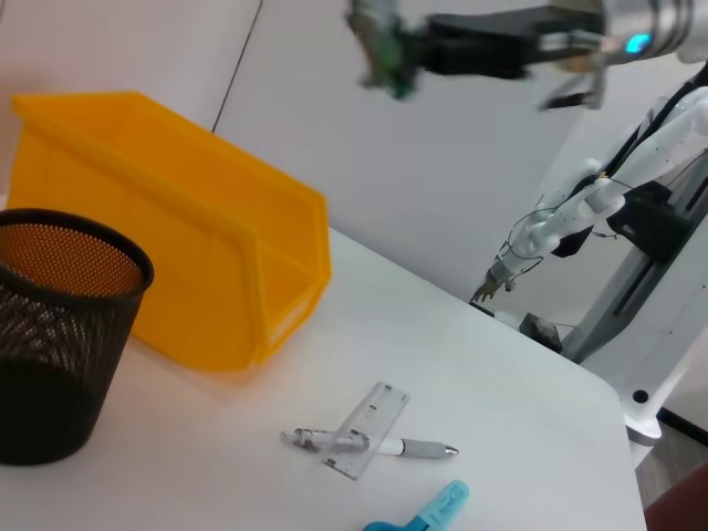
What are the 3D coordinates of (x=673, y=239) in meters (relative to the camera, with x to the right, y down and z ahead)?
(0.871, -0.078, 1.817)

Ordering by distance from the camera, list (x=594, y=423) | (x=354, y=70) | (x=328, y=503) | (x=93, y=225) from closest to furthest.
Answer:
(x=93, y=225) → (x=328, y=503) → (x=594, y=423) → (x=354, y=70)

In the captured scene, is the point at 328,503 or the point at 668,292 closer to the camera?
the point at 328,503

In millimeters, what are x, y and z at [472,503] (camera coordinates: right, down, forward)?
(87, 163, 469)

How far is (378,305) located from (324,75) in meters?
0.314

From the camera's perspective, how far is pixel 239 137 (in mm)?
881

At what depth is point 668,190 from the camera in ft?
6.059

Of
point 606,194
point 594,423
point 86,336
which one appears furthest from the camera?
point 606,194

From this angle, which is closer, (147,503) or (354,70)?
(147,503)

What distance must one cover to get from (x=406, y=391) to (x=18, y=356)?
33.2 cm

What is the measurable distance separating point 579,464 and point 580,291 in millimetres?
1983

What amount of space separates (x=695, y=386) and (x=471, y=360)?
246.6 centimetres

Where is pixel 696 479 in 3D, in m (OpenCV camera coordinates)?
(0.759, 0.459, 1.475)

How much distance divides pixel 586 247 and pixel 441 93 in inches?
70.13

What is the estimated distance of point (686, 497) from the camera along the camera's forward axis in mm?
1476

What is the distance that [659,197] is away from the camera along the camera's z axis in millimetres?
1847

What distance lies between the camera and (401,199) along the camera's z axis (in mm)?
843

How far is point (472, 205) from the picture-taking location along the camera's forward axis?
821 millimetres

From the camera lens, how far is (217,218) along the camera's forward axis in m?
0.408

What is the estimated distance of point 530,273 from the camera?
2497 millimetres

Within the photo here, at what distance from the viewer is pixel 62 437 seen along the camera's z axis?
0.340 m

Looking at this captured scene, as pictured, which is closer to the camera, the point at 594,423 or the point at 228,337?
the point at 228,337

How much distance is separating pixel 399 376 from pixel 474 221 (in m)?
0.307
